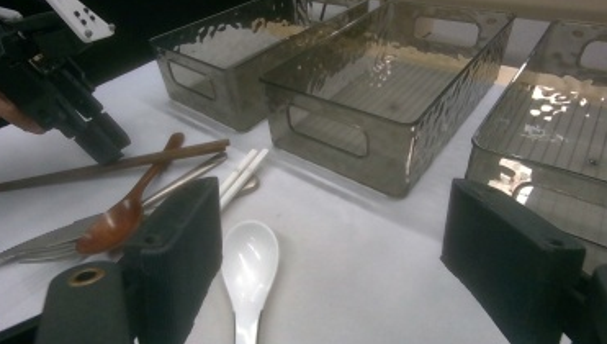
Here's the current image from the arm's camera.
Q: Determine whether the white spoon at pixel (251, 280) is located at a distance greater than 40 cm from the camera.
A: No.
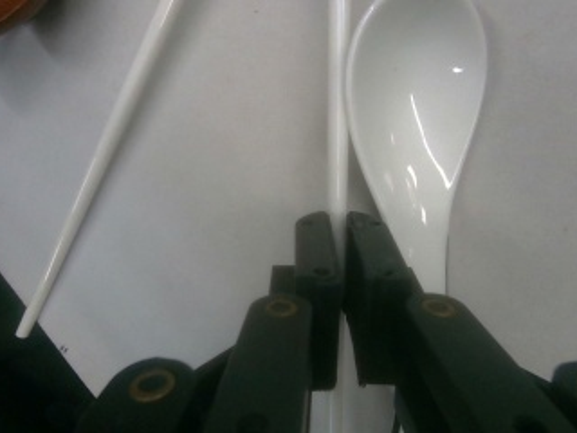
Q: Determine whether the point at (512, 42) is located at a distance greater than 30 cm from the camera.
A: No.
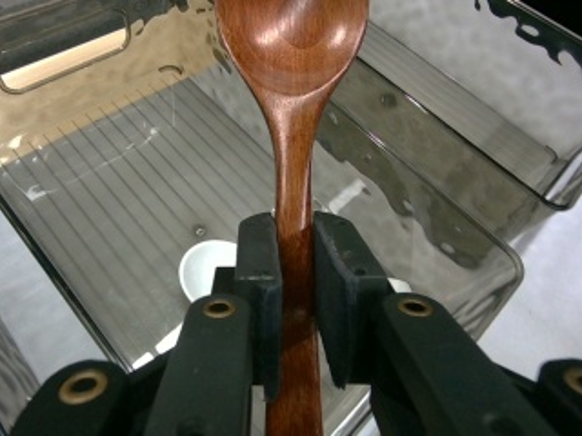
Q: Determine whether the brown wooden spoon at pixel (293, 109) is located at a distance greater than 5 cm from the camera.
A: Yes.
